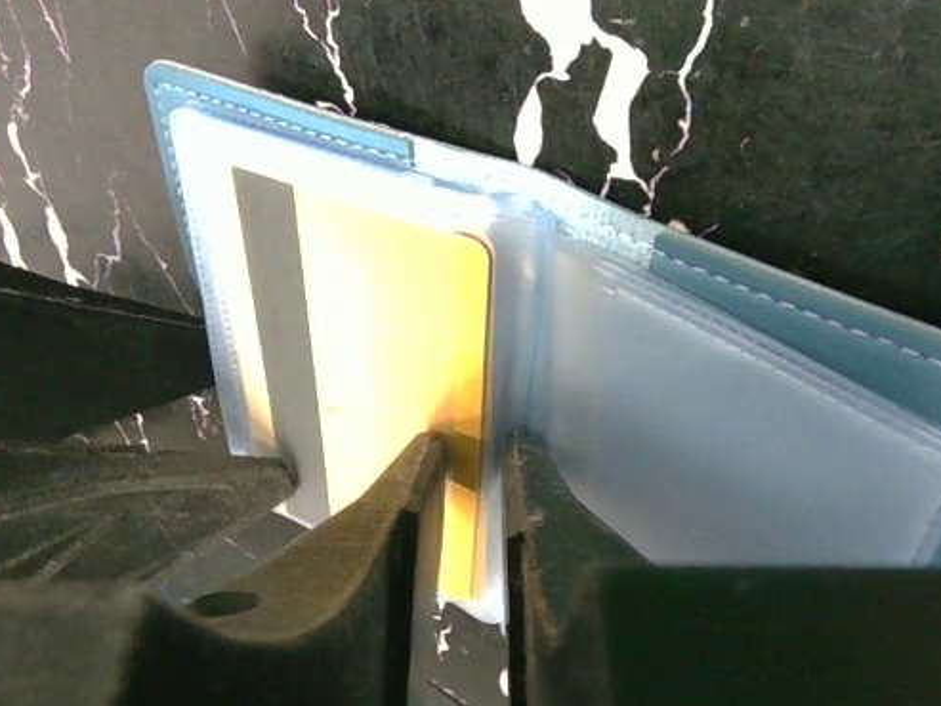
- end effector approach distance the credit card at column 390, row 325 (cm): 1.2
- the credit card at column 390, row 325 sideways distance from gripper (cm): left by 1.3
